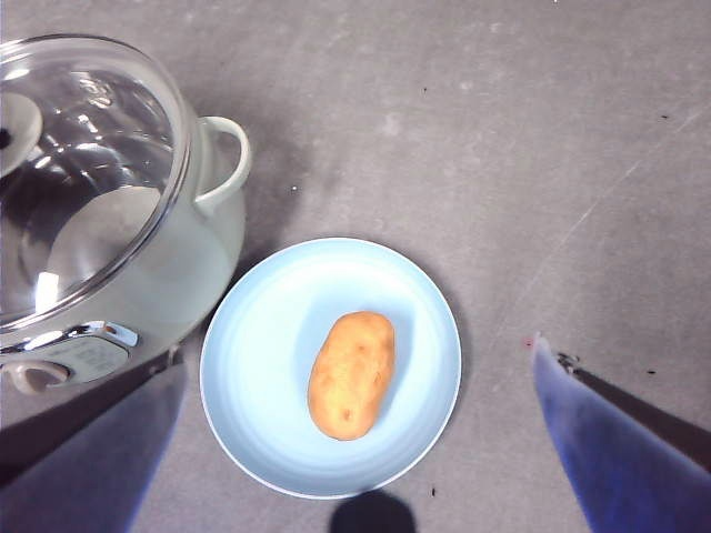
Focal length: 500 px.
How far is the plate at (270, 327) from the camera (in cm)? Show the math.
Physical size ≈ 19.9 cm
Edge pixels: (330, 239), (330, 498)
Size in the image = 498 − 239 = 259 px
Distance = focal length × physical size / size in the image = 500 × 19.9 / 259 = 38.4 cm
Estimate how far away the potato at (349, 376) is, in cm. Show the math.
Physical size ≈ 9.2 cm
Edge pixels: (329, 436), (373, 312)
Size in the image = √((373 − 329)² + (436 − 312)²) = 132 px
Distance = focal length × physical size / size in the image = 500 × 9.2 / 132 = 34.8 cm
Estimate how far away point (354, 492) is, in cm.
35.3
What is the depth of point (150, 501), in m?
0.098
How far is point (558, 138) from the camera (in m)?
0.469
